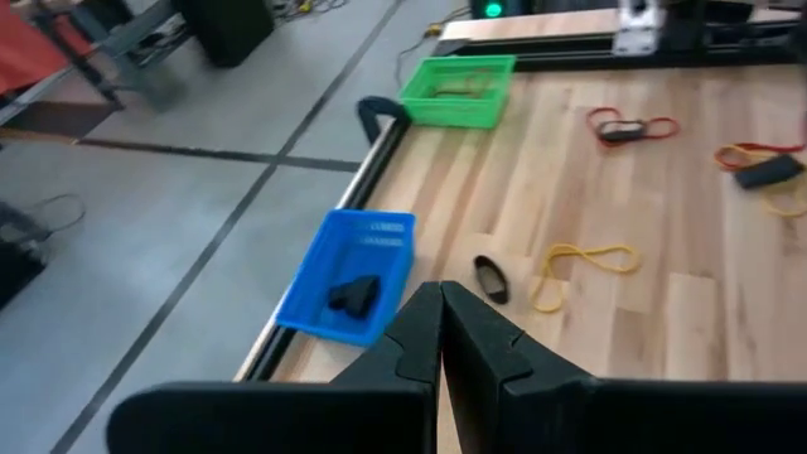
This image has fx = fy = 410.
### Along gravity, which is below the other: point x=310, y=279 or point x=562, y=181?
point x=562, y=181

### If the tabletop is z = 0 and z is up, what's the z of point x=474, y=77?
0.027 m

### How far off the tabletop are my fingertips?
0.290 m

